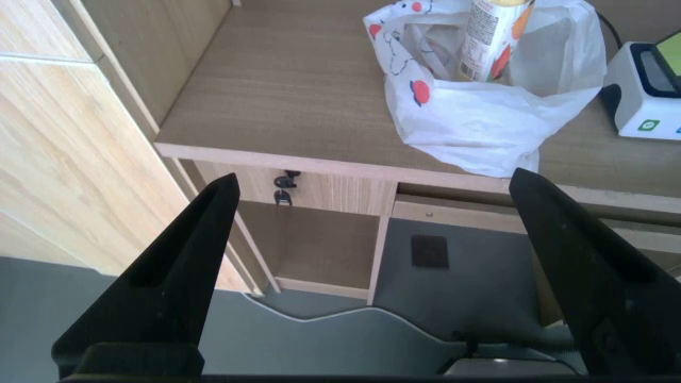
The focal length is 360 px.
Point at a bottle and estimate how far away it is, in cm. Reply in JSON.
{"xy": [500, 20], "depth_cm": 41.2}
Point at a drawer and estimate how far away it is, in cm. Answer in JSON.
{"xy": [334, 193], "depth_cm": 52.0}
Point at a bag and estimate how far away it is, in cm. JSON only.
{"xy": [481, 123], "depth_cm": 37.6}
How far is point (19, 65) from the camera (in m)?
0.380
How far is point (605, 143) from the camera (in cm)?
44.7
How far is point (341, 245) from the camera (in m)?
1.020
